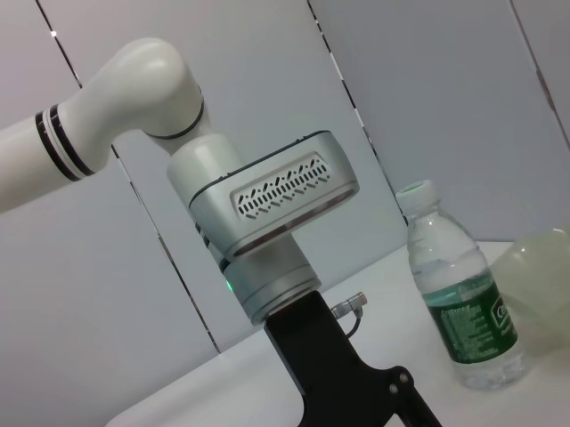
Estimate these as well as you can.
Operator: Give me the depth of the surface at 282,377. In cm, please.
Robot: Roughly 66.1 cm from the viewpoint.
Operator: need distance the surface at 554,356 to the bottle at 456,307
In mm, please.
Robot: About 99 mm, straight-line.
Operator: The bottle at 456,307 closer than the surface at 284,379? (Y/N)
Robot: Y.
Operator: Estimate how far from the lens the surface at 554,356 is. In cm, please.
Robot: That's 45.2 cm.
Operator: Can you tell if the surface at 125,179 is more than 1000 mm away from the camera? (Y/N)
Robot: N.
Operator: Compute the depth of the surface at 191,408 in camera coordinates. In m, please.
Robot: Approximately 0.699 m.
